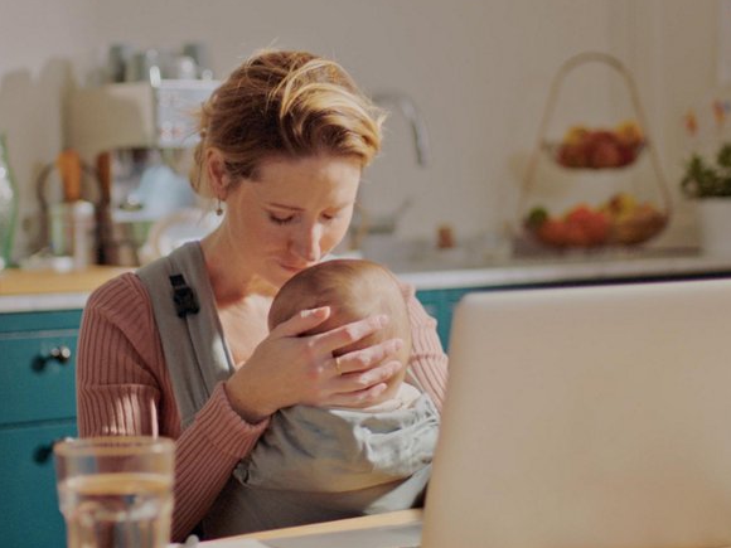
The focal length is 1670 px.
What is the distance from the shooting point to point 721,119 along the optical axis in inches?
187

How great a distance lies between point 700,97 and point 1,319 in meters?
2.45

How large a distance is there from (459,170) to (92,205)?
127 cm

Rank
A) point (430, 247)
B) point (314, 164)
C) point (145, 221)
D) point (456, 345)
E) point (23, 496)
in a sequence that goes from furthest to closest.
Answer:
1. point (430, 247)
2. point (145, 221)
3. point (23, 496)
4. point (314, 164)
5. point (456, 345)

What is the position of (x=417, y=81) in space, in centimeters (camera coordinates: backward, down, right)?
(-457, -53, 14)

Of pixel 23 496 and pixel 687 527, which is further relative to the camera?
pixel 23 496

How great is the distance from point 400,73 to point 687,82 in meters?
0.88

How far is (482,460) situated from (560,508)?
11 centimetres

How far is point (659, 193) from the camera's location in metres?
4.95

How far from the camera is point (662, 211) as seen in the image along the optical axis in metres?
4.93

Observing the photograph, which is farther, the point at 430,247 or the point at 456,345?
the point at 430,247

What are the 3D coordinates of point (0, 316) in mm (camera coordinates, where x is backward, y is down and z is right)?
(-3068, 80, -678)

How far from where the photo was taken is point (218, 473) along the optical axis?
5.88 feet

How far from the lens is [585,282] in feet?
13.7

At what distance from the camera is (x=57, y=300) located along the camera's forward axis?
314 centimetres

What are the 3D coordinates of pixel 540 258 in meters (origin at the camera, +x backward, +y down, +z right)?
(-4.56, -0.04, 0.47)

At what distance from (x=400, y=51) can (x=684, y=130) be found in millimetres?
907

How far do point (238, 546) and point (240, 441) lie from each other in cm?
39

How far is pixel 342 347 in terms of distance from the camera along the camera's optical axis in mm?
1690

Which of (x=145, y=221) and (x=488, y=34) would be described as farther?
(x=488, y=34)

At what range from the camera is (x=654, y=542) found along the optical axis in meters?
1.42

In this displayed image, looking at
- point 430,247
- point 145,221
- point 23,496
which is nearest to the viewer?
point 23,496

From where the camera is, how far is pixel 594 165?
15.0ft
